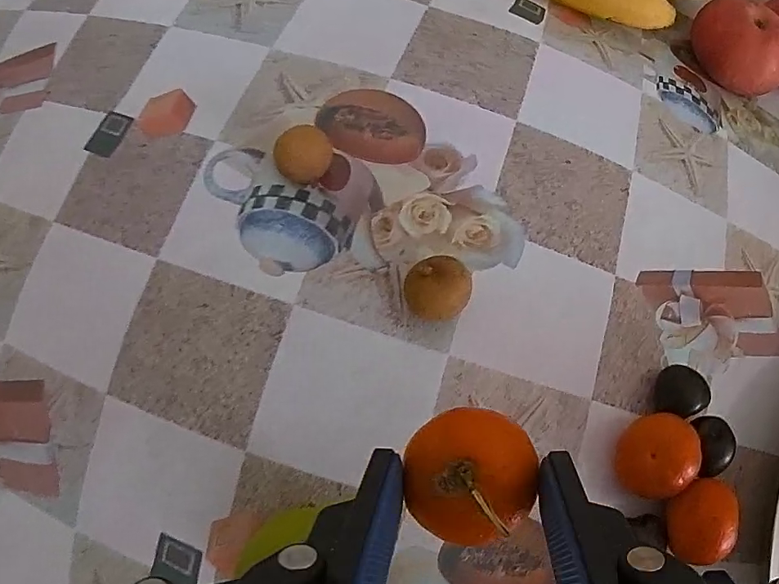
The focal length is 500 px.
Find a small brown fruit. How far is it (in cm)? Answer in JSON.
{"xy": [440, 284], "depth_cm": 19.0}
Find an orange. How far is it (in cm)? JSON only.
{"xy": [658, 450], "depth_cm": 19.0}
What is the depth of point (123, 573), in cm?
15.4
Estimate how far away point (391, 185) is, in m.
0.22
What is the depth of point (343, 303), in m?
0.20
